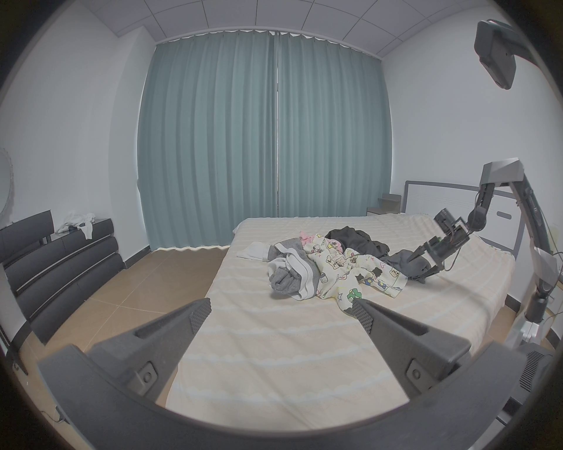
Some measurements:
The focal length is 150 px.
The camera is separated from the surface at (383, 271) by 48 cm.
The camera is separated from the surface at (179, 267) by 131 cm.
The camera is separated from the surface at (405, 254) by 49 cm.
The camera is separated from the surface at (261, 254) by 67 cm.
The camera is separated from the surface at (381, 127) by 166 cm.
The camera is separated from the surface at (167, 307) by 80 cm.
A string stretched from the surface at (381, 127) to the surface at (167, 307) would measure 305 cm.
